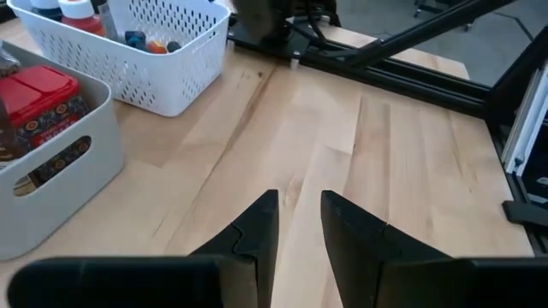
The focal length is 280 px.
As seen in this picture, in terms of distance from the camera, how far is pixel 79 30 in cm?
26.0

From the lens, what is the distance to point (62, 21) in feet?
0.910

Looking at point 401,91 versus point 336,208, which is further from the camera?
point 401,91

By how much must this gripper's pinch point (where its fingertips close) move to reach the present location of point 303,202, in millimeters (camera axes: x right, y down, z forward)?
(17, 26, 166)

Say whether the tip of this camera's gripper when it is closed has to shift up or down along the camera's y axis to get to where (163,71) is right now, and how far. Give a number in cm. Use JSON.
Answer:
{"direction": "up", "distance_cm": 10.2}

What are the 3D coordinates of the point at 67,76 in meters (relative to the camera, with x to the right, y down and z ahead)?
(-0.165, -0.063, 0.217)

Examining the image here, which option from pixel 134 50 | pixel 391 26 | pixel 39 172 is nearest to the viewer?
pixel 39 172

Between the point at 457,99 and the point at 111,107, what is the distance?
1.513 feet

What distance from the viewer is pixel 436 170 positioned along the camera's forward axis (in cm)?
33.5

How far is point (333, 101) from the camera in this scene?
39.5 centimetres

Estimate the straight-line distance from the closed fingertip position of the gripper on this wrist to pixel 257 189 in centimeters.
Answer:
17.0

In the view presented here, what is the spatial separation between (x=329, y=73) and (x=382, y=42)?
8.8cm

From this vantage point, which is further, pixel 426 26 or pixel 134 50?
pixel 426 26

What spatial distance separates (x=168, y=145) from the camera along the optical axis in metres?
0.296

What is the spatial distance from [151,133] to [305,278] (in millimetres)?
219

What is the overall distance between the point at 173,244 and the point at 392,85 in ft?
1.262

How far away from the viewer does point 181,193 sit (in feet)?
0.855

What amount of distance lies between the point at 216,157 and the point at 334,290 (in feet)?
0.558

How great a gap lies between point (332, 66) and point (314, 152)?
0.188 m

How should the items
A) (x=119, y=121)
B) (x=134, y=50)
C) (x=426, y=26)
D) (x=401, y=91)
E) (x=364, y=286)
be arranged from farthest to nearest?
(x=401, y=91) > (x=426, y=26) > (x=119, y=121) > (x=134, y=50) > (x=364, y=286)

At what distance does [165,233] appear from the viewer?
23.3 cm

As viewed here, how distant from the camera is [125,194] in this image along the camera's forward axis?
0.823ft

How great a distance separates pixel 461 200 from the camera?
31.1 cm

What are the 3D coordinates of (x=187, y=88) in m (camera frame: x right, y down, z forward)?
(-0.100, -0.077, 0.313)

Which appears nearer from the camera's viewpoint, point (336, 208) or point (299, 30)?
point (336, 208)

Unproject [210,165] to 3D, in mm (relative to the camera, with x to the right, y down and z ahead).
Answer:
(-68, 9, 287)

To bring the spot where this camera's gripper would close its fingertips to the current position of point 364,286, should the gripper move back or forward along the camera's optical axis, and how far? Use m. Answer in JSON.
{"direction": "back", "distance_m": 0.042}
